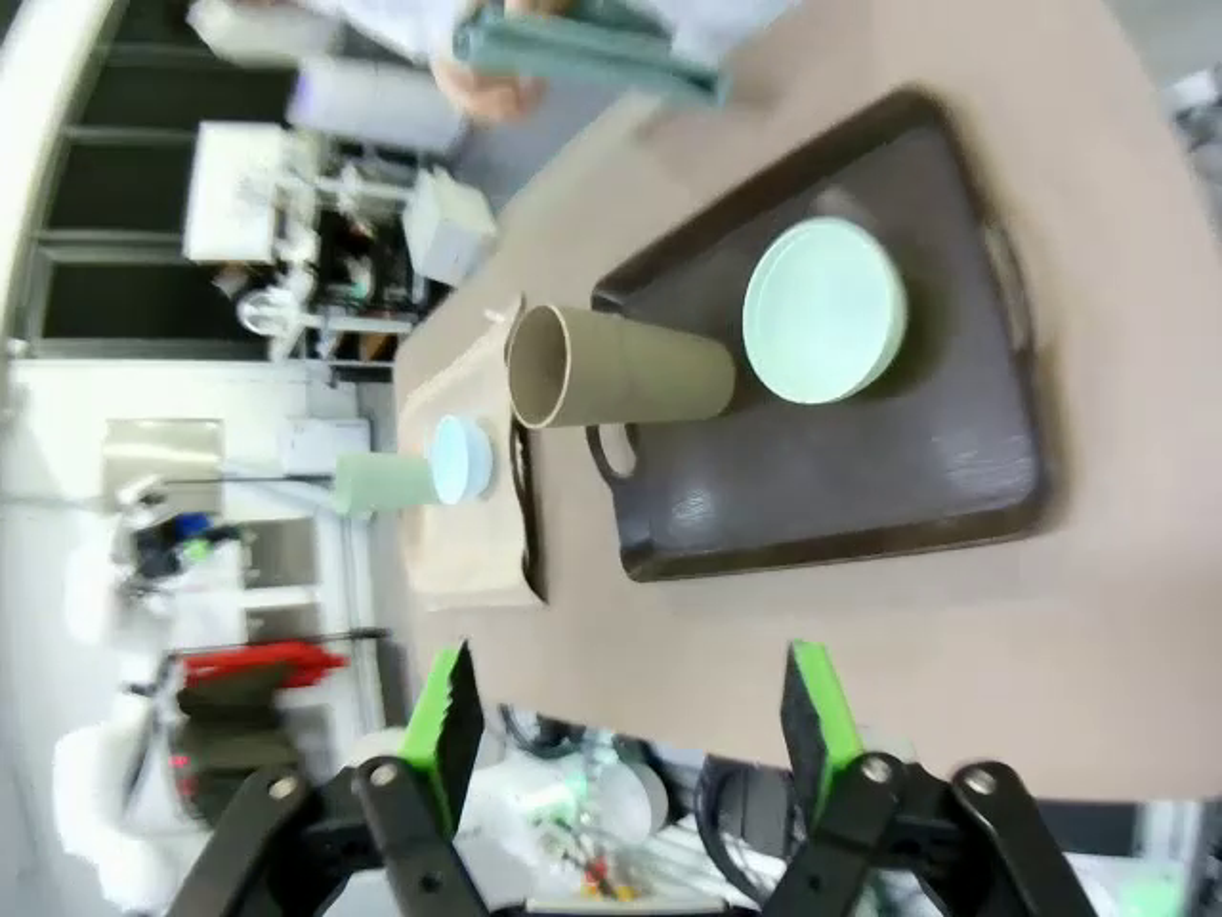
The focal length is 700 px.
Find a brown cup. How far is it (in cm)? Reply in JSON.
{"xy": [621, 369], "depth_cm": 46.2}
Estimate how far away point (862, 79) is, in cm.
42.7
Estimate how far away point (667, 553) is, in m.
0.66
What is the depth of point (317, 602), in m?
3.66
